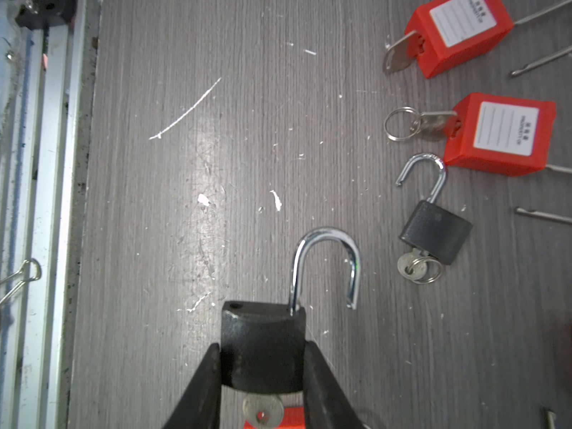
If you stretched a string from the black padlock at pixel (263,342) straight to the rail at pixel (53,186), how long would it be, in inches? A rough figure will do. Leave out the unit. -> 10
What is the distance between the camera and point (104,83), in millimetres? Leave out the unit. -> 212
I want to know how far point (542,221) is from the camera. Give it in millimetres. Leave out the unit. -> 172
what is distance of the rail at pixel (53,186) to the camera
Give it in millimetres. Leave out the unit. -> 206
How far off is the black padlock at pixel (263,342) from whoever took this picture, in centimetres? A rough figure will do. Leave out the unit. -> 9
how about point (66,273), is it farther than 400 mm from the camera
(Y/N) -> N
